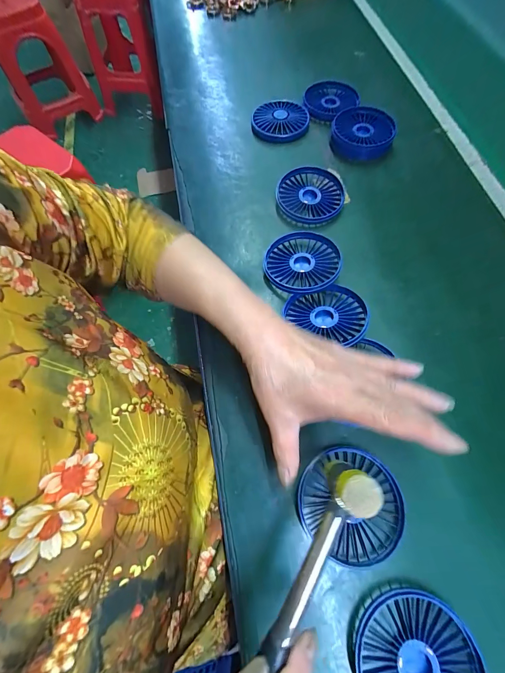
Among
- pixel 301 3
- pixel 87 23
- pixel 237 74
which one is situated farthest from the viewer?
pixel 87 23

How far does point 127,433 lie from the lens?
0.567ft

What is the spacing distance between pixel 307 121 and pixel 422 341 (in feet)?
1.25

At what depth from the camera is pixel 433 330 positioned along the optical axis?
31.2cm

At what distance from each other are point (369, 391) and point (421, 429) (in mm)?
40

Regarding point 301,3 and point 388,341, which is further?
point 301,3

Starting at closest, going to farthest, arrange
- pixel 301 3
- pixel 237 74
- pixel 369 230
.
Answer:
1. pixel 369 230
2. pixel 237 74
3. pixel 301 3

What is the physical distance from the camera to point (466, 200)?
40.0 cm

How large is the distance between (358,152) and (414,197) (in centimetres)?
10.4

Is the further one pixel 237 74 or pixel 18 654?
pixel 237 74

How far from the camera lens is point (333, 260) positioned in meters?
0.34

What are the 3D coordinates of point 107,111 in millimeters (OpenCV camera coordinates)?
(-706, -1095, 1401)

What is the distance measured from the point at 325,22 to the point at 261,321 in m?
0.74

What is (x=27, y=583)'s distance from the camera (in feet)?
0.41

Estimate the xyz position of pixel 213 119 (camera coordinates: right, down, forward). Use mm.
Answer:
(-61, -343, 457)

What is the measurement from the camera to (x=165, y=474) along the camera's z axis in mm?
183

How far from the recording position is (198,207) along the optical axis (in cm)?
37.9

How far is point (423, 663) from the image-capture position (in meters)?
0.21

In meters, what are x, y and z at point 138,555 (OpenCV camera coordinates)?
(-0.063, 0.121, 0.159)

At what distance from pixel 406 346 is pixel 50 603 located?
1.060 ft

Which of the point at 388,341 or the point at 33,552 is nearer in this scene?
the point at 33,552

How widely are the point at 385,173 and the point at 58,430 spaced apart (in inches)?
19.04

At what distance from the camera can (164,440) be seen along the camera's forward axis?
0.625 feet
